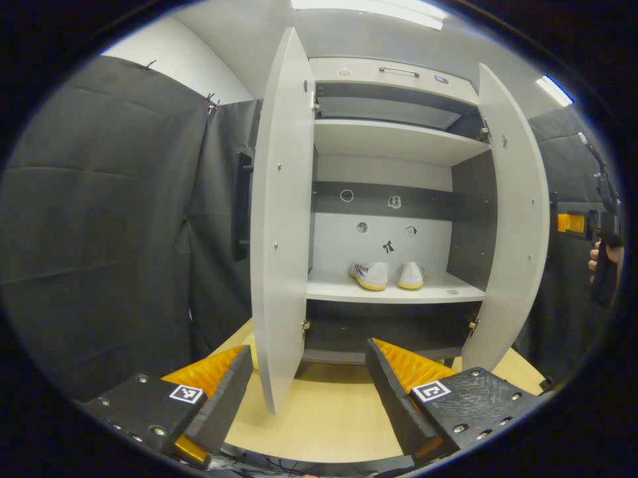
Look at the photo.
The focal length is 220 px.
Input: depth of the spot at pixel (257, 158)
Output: The estimated depth of the spot at pixel (257, 158) from the camera is 20 cm.
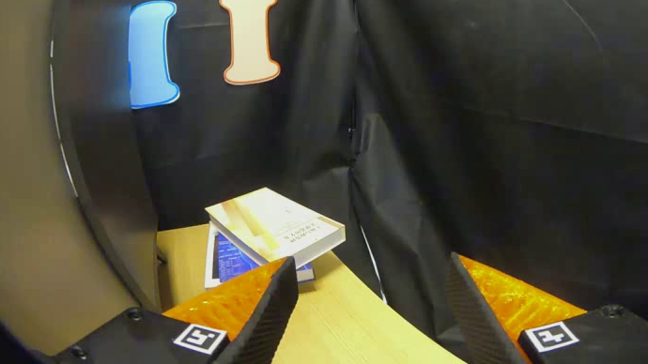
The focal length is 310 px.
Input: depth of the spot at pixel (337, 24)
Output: The estimated depth of the spot at pixel (337, 24) from the camera is 84 cm.
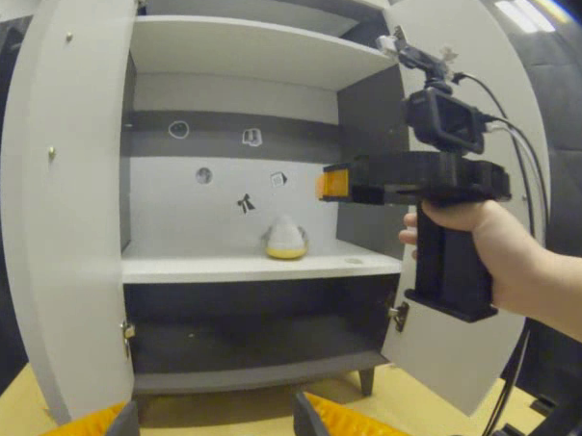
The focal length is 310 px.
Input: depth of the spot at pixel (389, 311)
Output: The estimated depth of the spot at pixel (389, 311) from the camera is 51 cm.
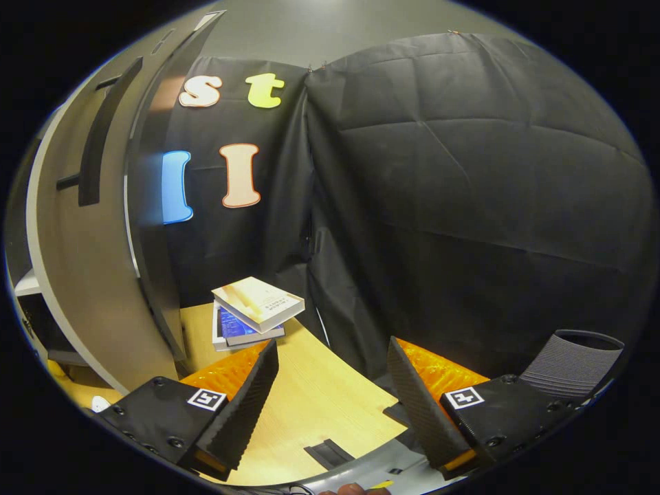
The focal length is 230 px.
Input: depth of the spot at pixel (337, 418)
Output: The estimated depth of the spot at pixel (337, 418) from the camera is 33 cm.
